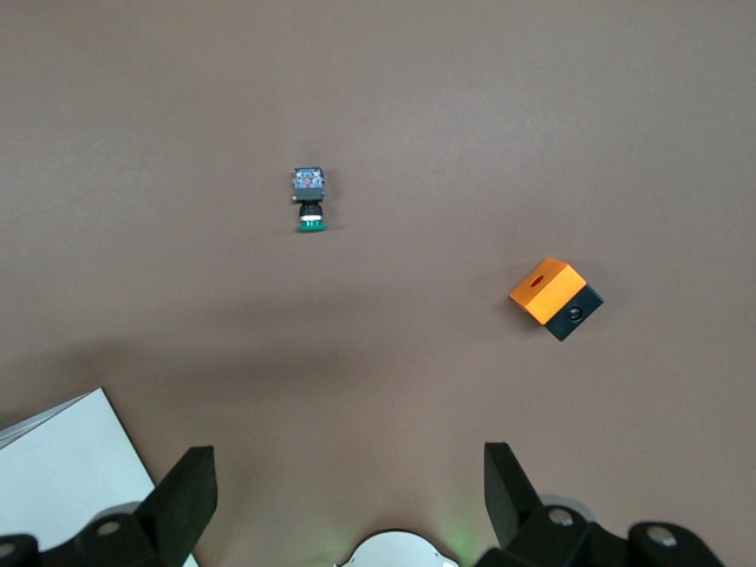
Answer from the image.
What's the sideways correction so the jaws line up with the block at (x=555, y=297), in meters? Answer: right: 0.221
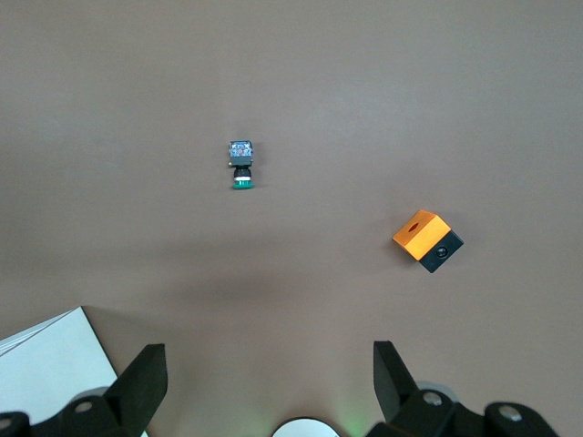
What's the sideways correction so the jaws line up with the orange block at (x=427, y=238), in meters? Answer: right: 0.224
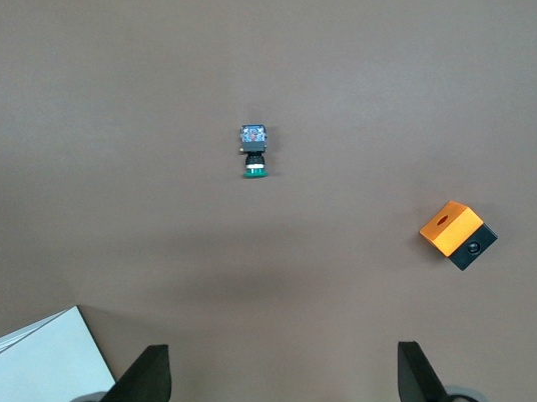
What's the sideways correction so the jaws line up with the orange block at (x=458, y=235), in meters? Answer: right: 0.226
